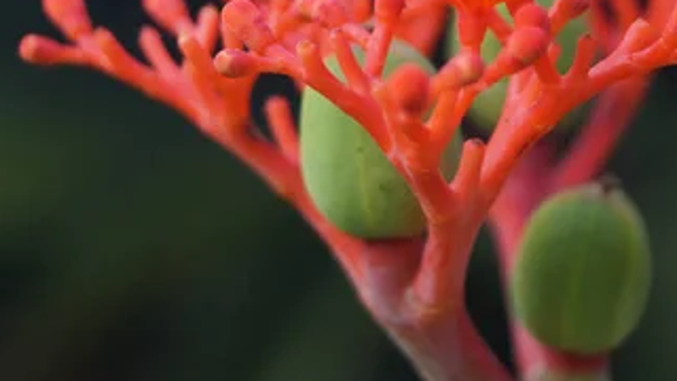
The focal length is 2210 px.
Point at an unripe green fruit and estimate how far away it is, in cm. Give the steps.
Pixel: (360, 166)
Edge pixels: (335, 64), (377, 238)
Size in pixels = √((377 − 335)² + (238 − 64)²) = 179 px
Physical size ≈ 1.3 cm
Distance from the camera = focal length × physical size ÷ size in pixels = 2210 × 1.3 ÷ 179 = 16.1 cm
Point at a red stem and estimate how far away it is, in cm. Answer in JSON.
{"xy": [455, 363], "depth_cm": 16.0}
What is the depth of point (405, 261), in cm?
16.0
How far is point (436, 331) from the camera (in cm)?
15.9
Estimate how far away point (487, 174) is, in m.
0.15
